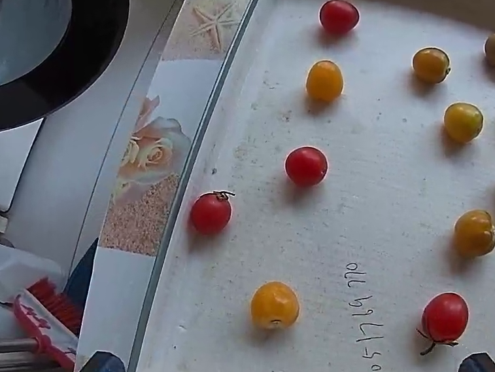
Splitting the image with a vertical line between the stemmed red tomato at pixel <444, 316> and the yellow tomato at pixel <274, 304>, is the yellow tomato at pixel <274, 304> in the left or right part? left
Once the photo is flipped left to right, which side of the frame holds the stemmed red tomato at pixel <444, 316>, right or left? left
